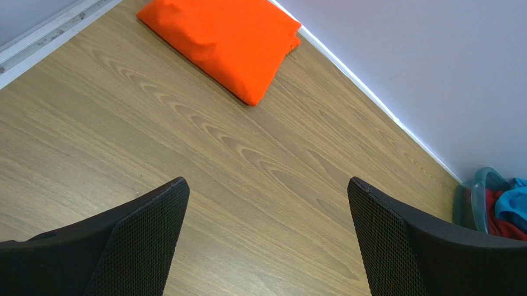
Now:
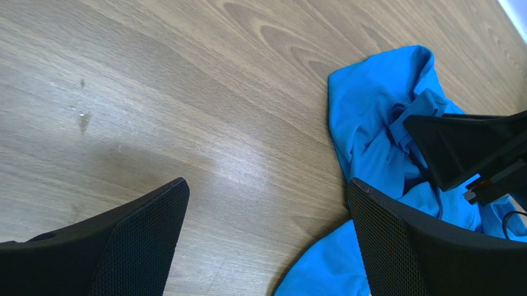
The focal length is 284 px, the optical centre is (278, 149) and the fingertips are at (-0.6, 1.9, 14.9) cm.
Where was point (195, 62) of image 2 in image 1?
[202, 167]
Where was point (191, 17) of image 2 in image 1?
[203, 143]
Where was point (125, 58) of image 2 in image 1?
[165, 163]
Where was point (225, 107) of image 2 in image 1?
[217, 194]
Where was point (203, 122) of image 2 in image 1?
[203, 202]
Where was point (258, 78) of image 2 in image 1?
[239, 178]
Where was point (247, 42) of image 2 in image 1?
[233, 158]
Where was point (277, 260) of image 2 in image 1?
out of view
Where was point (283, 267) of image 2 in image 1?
out of view
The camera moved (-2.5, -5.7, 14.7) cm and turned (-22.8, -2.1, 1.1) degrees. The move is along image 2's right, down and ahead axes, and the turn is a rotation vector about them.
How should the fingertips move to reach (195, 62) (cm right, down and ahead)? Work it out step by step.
Same point in image 1: (202, 167)
Lens distortion: small
Corrected for the turn = (202, 167) rotated by (22.8, 2.1, -1.1) degrees = (209, 52)
Shift in x = 209 - 195 = 14 px
Pixels from centre = 209 - 278 = -69 px
Depth = (focal length × move right - pixels from centre × move ahead) / shift = (284 × (-2.5) - (-69) × 14.7) / 14 = (-710 - (-1014.3)) / 14 = 304.3 / 14 = 21.7 cm
Right of the camera = (x - centre x) × depth / focal length = (195 - 278) × 21.7 / 284 = -6.3 cm
Down from the camera = (y - centre y) × depth / focal length = (62 - 149) × 21.7 / 284 = -6.6 cm
From the fingertips = (right, down, depth) - fingertips = (-6.3, -6.6, 21.7) - (-0.6, 1.9, 14.9) = (-5.7, -8.5, 6.8) cm
Is that point where the fingertips would close? no
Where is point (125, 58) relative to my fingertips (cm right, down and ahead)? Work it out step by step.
Same point in image 1: (165, 163)
Lens distortion: small
Corrected for the turn = (165, 163) rotated by (22.8, 2.1, -1.1) degrees = (170, 49)
Shift in x = 170 - 125 = 45 px
Pixels from centre = 170 - 278 = -108 px
Depth = (focal length × move right - pixels from centre × move ahead) / shift = (284 × (-2.5) - (-108) × 14.7) / 45 = (-710 - (-1587.6)) / 45 = 877.6 / 45 = 19.5 cm
Right of the camera = (x - centre x) × depth / focal length = (125 - 278) × 19.5 / 284 = -10.5 cm
Down from the camera = (y - centre y) × depth / focal length = (58 - 149) × 19.5 / 284 = -6.2 cm
From the fingertips = (right, down, depth) - fingertips = (-10.5, -6.2, 19.5) - (-0.6, 1.9, 14.9) = (-9.9, -8.1, 4.6) cm
Is that point where the fingertips would close? no
